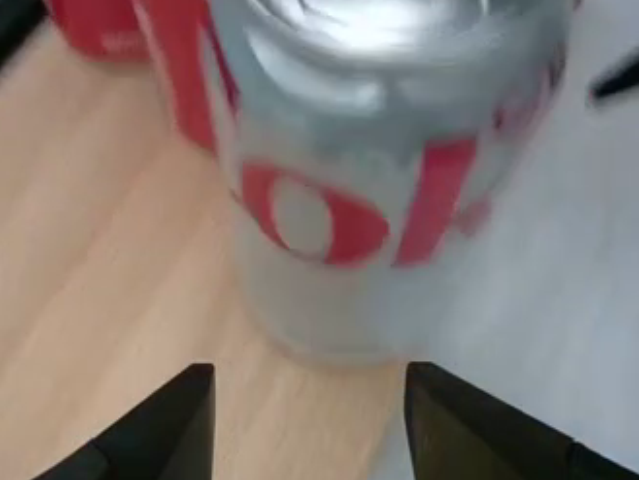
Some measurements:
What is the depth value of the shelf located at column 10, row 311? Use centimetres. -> 19.8 cm
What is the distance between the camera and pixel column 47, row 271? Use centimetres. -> 20.6 cm
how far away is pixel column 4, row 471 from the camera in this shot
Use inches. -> 6.8 in
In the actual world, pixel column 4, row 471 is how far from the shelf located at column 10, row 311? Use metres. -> 0.052 m
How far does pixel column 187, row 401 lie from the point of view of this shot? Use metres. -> 0.085 m
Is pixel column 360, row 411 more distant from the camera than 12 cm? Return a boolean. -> true
